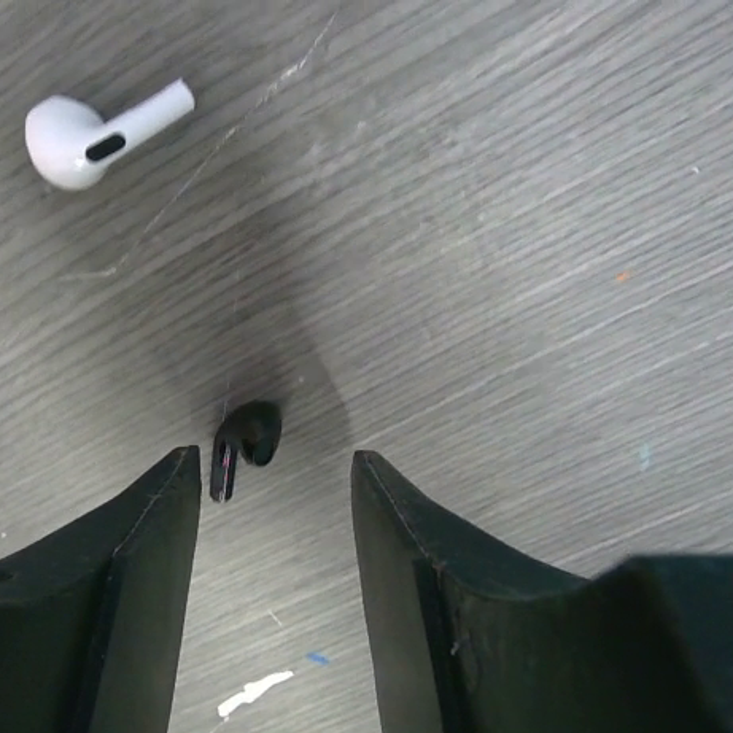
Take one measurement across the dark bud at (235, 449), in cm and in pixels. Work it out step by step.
Actual size ≈ 1.5 cm
Endpoints: (214, 447), (272, 455)
Size in pixels = √((272 − 214)² + (455 − 447)²) = 59 px
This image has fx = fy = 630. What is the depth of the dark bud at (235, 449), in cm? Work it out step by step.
Distance from the camera = focal length × actual size / size in pixels = 630 × 1.5 / 59 = 16.0 cm
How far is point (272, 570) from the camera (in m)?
0.179
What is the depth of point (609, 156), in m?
0.130
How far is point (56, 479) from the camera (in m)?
0.161
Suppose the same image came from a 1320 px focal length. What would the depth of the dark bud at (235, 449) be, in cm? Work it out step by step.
Distance from the camera = focal length × actual size / size in pixels = 1320 × 1.5 / 59 = 33.6 cm
